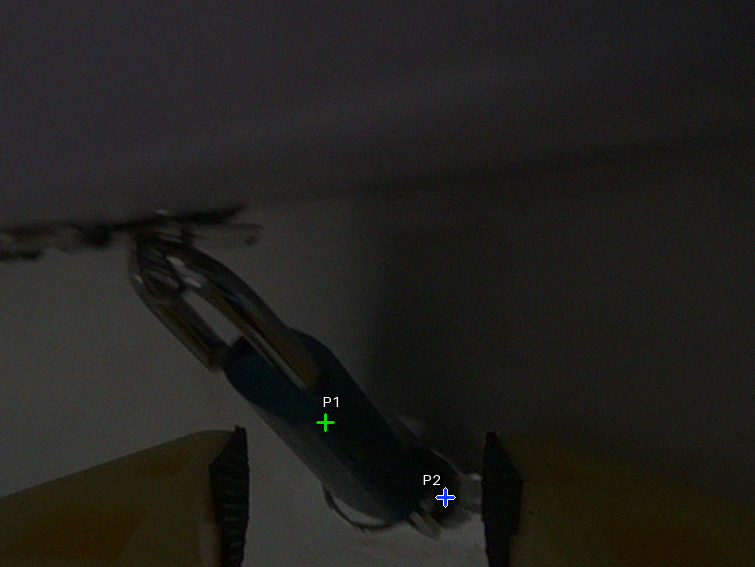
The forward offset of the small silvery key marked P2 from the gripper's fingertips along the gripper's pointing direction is 0.007 meters.
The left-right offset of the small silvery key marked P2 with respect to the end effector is 0.012 meters to the right.
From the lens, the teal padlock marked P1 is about 0.092 meters away.
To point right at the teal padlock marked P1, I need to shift 0.005 meters to the left and 0.007 meters up.
